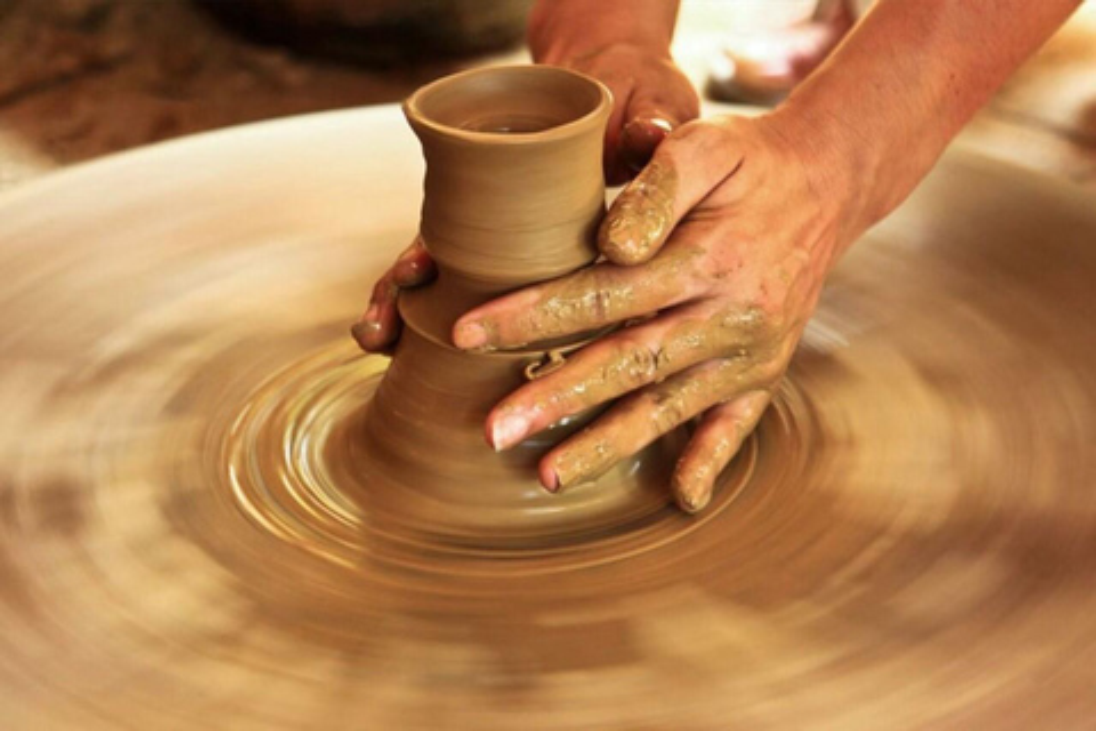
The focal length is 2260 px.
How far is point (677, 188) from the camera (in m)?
0.914
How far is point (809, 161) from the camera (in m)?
0.987
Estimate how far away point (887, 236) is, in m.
1.158
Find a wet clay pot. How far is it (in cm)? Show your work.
Position in the image: (485, 254)
Opposite edges: (480, 533), (512, 67)
Apparent size = sqrt((512 - 480)**2 + (533 - 67)**2) = 467 px
Real size ~ 19.0 cm
Depth = focal length * real size / apparent size = 2260 * 19.0 / 467 = 91.9 cm
